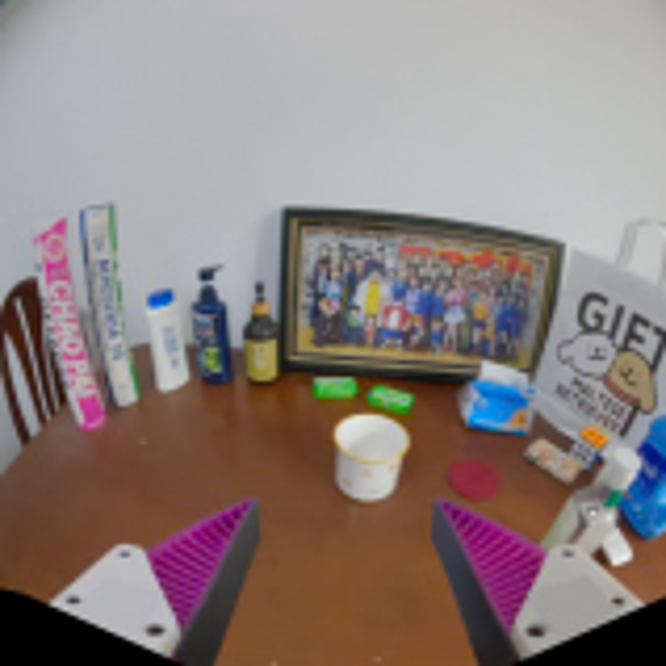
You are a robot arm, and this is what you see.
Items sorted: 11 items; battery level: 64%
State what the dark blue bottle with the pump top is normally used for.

Dispensing liquid, such as soap or shampoo

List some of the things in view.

Framed group photo, bottles, white tub, green packets, gift bag, chair

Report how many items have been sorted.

11 items

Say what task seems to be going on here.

A two-jawed gripper seems to be about to handle items on a table.

distance from camera to the round wooden table at (131, 487)? Give it in centimeters. Round it. Don't use digits.

forty-five centimetres

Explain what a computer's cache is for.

A cache keeps frequently used data close at hand so it can be fetched more quickly.

